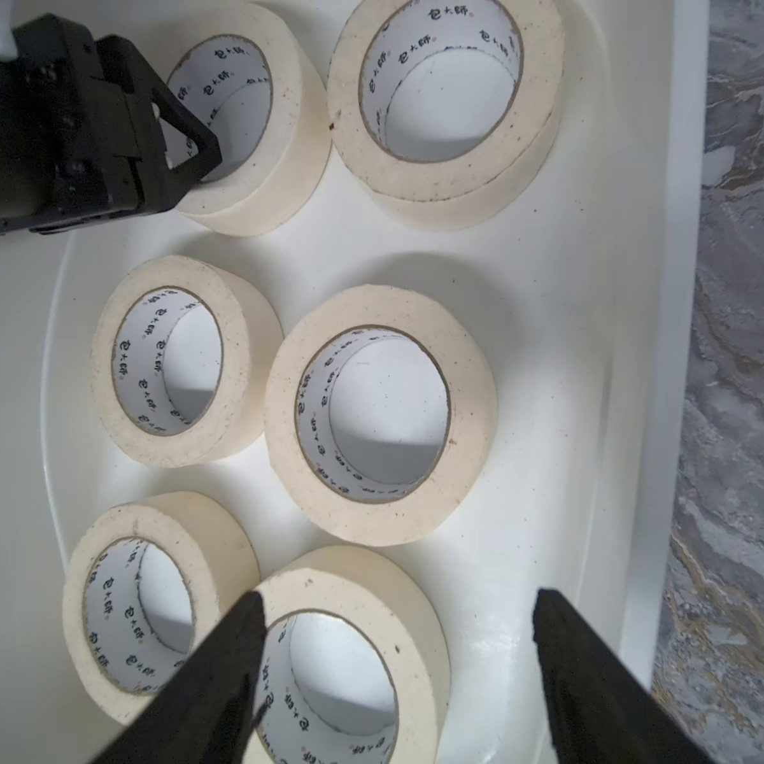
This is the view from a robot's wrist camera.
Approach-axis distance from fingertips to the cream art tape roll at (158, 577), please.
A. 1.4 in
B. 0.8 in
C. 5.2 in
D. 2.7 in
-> C. 5.2 in
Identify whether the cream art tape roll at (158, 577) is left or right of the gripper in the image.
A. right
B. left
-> B. left
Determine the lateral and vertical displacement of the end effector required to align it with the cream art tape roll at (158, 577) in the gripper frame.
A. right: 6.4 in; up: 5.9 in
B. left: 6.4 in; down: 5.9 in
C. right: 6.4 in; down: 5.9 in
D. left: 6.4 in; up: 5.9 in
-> B. left: 6.4 in; down: 5.9 in
